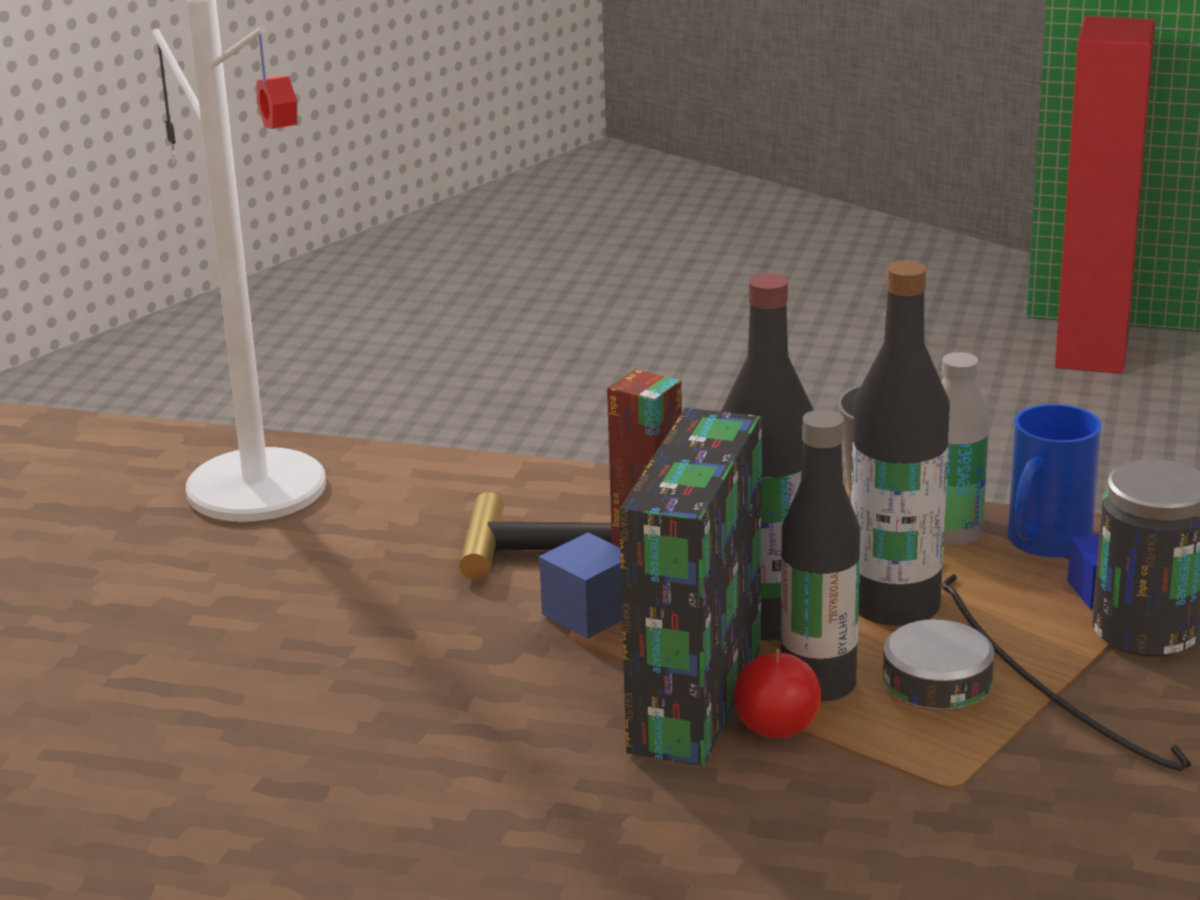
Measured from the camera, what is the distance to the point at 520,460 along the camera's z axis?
2.112 m

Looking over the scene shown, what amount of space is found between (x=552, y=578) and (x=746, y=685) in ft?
0.761

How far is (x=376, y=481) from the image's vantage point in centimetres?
208.3

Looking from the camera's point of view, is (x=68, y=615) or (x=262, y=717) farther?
(x=68, y=615)

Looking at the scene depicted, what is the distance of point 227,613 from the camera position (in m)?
1.878

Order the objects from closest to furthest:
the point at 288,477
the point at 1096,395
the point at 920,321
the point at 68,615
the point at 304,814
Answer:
1. the point at 304,814
2. the point at 920,321
3. the point at 68,615
4. the point at 288,477
5. the point at 1096,395

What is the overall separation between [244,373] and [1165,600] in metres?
0.830

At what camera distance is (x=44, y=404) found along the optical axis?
436.6 centimetres

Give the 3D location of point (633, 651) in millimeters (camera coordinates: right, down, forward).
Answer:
(25, 148, 1629)

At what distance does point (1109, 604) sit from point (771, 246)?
3.273m

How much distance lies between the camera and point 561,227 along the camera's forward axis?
5129 mm

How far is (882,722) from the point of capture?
1701mm

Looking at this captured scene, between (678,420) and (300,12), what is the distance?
3329mm

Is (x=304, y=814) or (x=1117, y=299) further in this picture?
(x=1117, y=299)

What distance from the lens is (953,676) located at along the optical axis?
169.5cm

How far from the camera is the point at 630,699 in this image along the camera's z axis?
1649mm

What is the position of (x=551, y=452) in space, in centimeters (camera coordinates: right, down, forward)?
(-9.0, 0.5, 411.8)
